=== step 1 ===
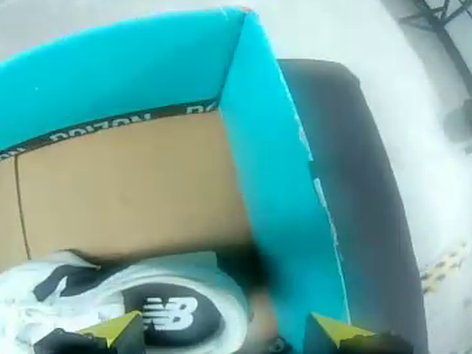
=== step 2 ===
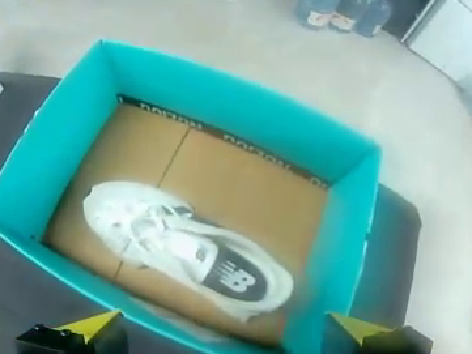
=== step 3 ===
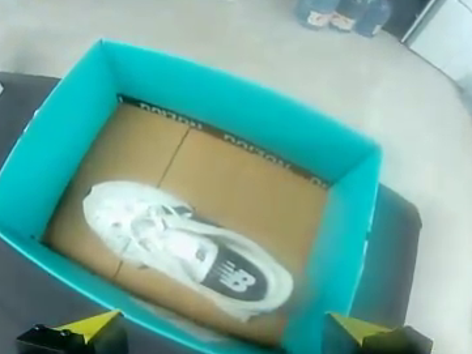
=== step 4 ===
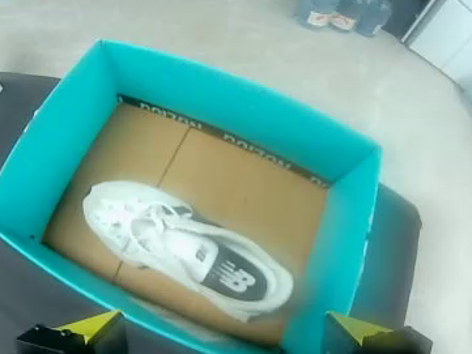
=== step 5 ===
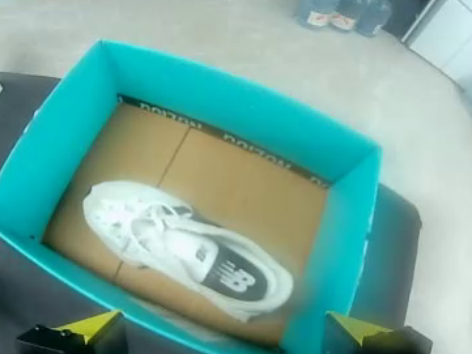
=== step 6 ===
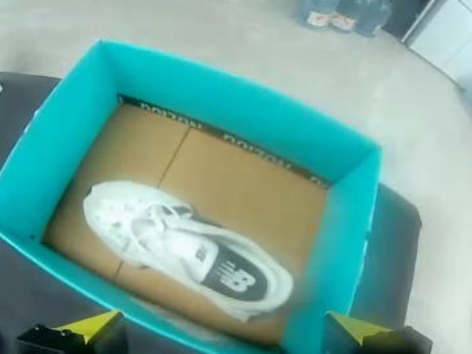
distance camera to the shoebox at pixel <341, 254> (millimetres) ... 304
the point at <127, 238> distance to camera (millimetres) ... 297
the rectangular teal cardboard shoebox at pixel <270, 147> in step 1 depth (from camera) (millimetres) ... 203
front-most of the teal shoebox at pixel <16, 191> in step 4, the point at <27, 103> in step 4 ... teal shoebox at pixel <16, 191> in step 4
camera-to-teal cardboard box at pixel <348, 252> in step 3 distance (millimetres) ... 289
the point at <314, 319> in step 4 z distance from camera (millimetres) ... 287
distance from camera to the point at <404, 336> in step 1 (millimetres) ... 302
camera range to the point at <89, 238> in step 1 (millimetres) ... 254
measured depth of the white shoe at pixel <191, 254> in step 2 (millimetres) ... 294
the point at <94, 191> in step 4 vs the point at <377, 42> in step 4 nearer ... point at <94, 191> in step 4
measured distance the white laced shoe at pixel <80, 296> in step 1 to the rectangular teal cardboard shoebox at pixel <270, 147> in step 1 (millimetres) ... 179
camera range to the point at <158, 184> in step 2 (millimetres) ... 410
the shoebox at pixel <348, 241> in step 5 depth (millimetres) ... 303
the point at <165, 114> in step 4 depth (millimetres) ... 447
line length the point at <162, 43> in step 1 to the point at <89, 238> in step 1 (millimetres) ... 202
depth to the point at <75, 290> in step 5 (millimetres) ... 330
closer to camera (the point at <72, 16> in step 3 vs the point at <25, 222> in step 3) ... point at <25, 222> in step 3
